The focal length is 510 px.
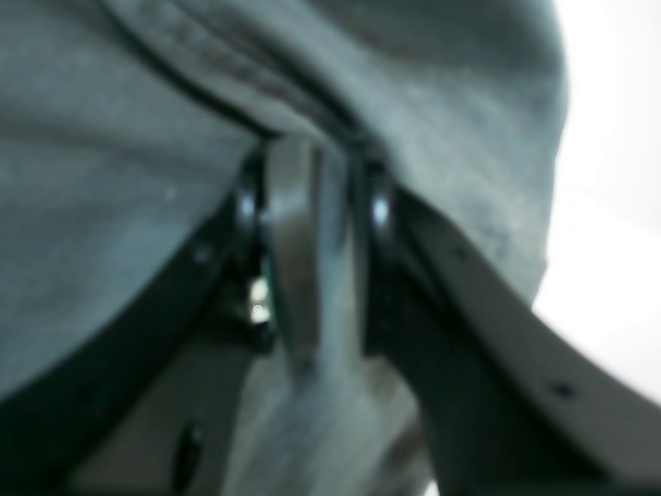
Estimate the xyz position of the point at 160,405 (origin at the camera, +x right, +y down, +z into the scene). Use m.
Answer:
(-0.021, 0.019, 0.062)

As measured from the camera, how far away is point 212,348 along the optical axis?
3.13 inches

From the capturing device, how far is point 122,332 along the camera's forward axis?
2.70 inches

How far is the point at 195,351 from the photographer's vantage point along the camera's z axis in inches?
2.81

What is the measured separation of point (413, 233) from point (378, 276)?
0.035 feet

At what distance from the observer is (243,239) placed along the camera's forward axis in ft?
0.29

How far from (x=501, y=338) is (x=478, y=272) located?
0.052ft

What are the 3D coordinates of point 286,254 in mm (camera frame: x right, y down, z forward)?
(-8, 1, 92)

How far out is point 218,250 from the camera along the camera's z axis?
0.278 feet

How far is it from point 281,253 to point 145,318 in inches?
1.09

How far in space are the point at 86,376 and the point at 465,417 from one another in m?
0.05

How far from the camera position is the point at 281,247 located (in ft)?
0.30

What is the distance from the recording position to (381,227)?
91 millimetres

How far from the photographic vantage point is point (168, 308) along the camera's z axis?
73mm

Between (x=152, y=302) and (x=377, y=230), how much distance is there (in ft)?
0.13

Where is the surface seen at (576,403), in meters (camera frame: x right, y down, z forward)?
(0.026, 0.016, 0.055)

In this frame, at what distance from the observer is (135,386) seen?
0.195 ft
